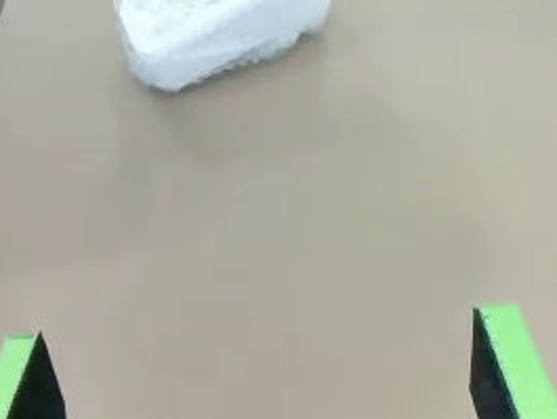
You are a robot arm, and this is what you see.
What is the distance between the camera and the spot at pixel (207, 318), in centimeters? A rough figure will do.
The spot at pixel (207, 318) sits about 49 centimeters away.
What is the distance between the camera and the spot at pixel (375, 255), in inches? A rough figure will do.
Looks like 20 inches.
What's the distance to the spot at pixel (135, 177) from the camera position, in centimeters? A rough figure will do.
Roughly 54 centimeters.
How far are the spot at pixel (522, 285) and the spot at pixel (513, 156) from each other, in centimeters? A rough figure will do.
It comes to 10 centimeters.
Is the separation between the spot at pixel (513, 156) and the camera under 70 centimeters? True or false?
True
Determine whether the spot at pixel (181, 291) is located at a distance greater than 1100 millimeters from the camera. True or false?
False
